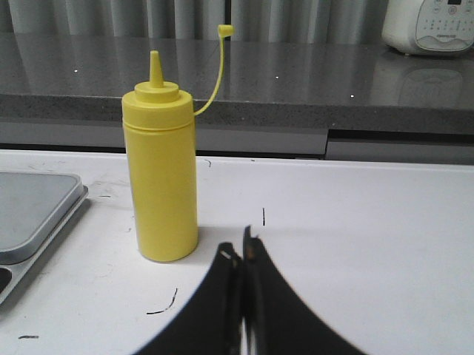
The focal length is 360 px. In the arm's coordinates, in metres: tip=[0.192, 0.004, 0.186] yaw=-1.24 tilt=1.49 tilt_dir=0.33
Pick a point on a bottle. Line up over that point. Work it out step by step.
Bottle: pixel (161, 174)
Spot straight below the gripper: below the picture
Gap right in the picture ≈ -0.071 m
Gap up in the picture ≈ 0.200 m
Picture right, in the arm's axes = (cos(yaw), sin(yaw)) = (cos(-1.24), sin(-1.24)) = (0.325, -0.946)
Picture up, in the arm's axes = (-sin(yaw), cos(yaw)) = (0.946, 0.325)
Move = gap right × picture right + gap up × picture up = -0.071 × (0.325, -0.946) + 0.200 × (0.946, 0.325) = (0.166, 0.132) m
New position = tip + move = (0.192, 0.004) + (0.166, 0.132) = (0.358, 0.136) m
Length of the move = √(0.166² + 0.132²) = 0.212 m
Lined up before the move (within 0.02 m)? 0.212 ≥ 0.02, so no
